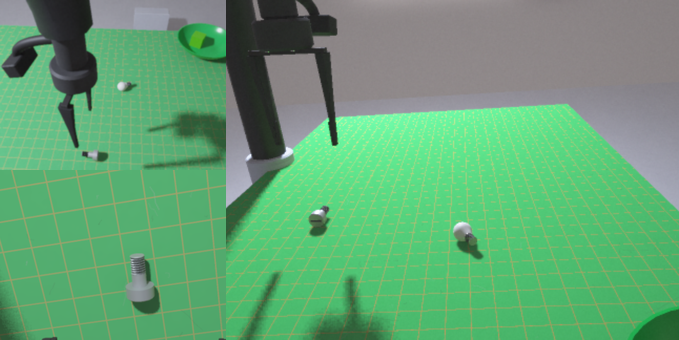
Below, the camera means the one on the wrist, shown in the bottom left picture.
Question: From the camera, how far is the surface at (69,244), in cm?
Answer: 25.8cm

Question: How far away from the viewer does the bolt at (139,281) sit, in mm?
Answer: 244mm

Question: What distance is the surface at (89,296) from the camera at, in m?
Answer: 0.269m

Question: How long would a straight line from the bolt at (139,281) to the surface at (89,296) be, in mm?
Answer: 50mm

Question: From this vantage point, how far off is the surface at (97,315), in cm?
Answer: 27.4cm

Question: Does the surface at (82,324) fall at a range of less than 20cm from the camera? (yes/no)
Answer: no

